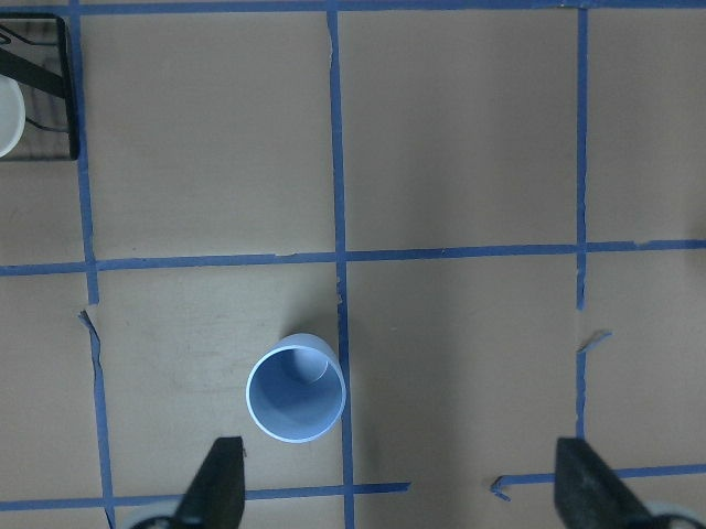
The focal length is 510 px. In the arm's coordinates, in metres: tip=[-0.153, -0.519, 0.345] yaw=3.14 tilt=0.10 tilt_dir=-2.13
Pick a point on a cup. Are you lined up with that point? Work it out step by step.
Cup: pixel (295, 391)
Where the gripper would land: (352, 315)
Error right in the picture ≈ -0.058 m
Error up in the picture ≈ -0.070 m
Picture right, in the arm's axes = (cos(yaw), sin(yaw)) = (cos(3.14), sin(3.14)) = (-1.000, 0.002)
Picture up, in the arm's axes = (-sin(yaw), cos(yaw)) = (-0.002, -1.000)
Move = error right × picture right + error up × picture up = -0.058 × (-1.000, 0.002) + (-0.070) × (-0.002, -1.000) = (0.058, 0.070) m
Goal = tip + move = (-0.153, -0.519) + (0.058, 0.070) = (-0.095, -0.449) m
Distance to move = √(0.058² + 0.070²) = 0.091 m
Lined up (within 0.02 m)? 0.091 ≥ 0.02, so no
